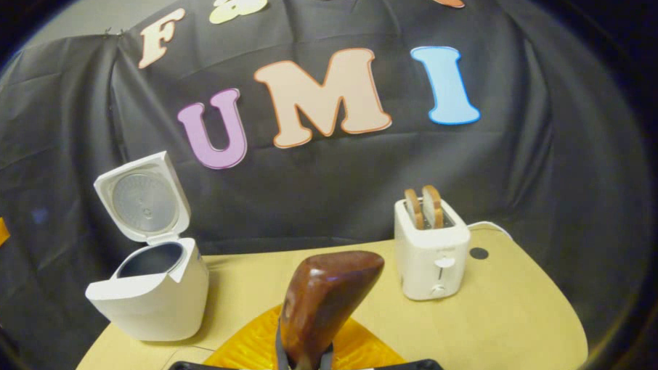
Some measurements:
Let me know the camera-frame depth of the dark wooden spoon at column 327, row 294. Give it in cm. 6.9 cm or so.
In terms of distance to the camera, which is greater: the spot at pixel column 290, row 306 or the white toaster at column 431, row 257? The white toaster at column 431, row 257 is further away.
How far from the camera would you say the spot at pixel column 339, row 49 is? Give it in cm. Somewhere near 61.0 cm.
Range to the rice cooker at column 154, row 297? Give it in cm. Estimated at 25.2 cm.
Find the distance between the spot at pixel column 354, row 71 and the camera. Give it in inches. Its depth is about 24.6 in.
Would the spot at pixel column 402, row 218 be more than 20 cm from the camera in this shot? Yes
